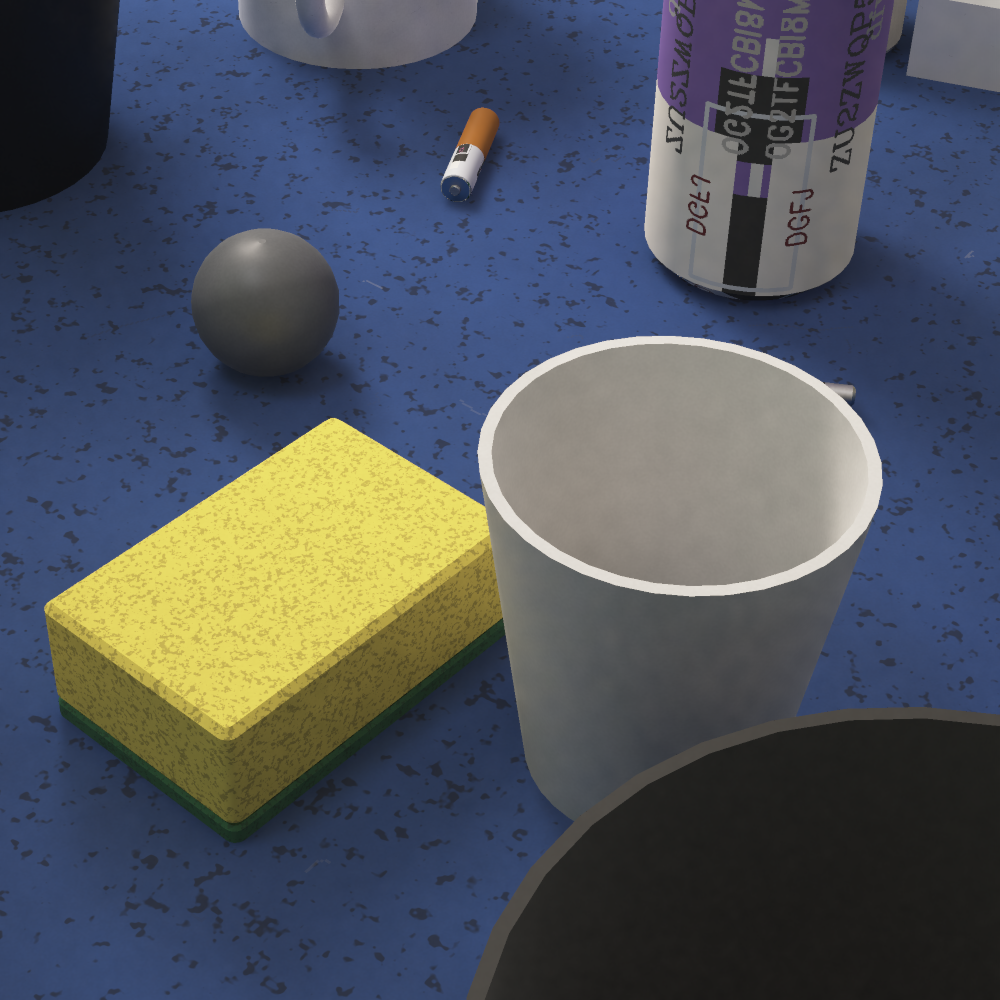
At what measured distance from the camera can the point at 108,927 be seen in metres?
0.482

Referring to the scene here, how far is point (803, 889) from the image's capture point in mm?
435

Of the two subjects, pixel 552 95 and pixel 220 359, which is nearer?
pixel 220 359

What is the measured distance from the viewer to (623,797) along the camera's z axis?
1.278 feet

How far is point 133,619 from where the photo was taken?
1.648 ft

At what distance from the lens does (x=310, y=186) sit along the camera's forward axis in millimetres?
712

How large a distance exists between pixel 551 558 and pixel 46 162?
31.8 cm

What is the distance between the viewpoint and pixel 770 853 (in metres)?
0.425

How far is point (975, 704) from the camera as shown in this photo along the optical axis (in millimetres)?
541

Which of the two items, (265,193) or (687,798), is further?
(265,193)

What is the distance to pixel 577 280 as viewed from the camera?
2.215 feet

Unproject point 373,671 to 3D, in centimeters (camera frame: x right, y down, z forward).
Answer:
(-3.0, 4.1, 51.1)

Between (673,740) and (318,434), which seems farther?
(318,434)

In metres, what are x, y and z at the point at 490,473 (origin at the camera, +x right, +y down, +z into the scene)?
(-0.002, -0.006, 0.461)

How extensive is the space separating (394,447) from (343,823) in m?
0.139

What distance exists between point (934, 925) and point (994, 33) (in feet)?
1.346

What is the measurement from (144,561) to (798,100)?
23.6 centimetres

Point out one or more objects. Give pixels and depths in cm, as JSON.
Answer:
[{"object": "sponge", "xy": [277, 626], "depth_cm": 50.2}, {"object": "ball", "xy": [265, 302], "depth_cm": 60.4}]
